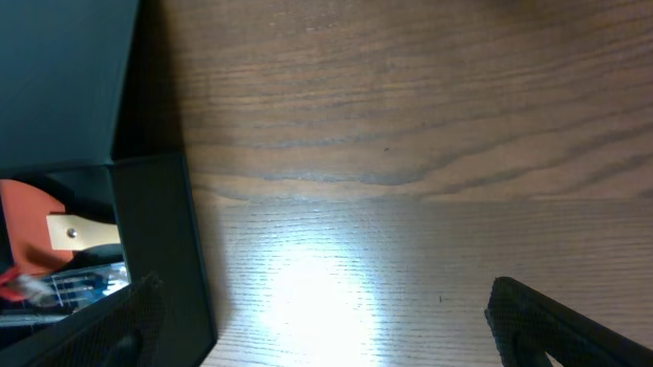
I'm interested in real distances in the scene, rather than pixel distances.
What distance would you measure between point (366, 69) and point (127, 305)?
221 mm

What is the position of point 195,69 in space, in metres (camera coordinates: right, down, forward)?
(-0.107, -0.093, 0.277)

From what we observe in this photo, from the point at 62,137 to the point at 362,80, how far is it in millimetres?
212

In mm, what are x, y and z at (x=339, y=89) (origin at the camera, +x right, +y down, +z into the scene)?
(10, -71, 258)

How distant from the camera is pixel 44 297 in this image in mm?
323

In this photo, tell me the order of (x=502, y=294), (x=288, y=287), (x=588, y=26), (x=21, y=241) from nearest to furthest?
1. (x=502, y=294)
2. (x=588, y=26)
3. (x=288, y=287)
4. (x=21, y=241)

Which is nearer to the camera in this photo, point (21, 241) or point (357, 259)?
point (357, 259)

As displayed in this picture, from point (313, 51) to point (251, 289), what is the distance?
207mm

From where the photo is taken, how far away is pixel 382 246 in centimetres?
27.3

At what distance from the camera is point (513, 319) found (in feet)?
0.276

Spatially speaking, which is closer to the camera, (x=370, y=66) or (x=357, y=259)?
(x=370, y=66)

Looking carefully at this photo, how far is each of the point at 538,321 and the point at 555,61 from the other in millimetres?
219

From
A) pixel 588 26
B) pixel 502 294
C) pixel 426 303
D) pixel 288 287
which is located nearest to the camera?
pixel 502 294

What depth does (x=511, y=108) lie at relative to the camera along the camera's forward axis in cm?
23.8

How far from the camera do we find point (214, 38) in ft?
0.883

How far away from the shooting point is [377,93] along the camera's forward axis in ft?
0.831

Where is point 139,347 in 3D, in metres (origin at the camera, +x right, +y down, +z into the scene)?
(-0.047, 0.041, 0.084)

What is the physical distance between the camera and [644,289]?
0.796ft

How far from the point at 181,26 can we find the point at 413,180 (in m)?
0.223

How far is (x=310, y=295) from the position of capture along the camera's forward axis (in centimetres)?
29.2

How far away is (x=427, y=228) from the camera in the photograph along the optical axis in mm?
264

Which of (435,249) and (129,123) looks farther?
(129,123)

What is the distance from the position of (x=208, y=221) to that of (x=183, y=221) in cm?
2.1
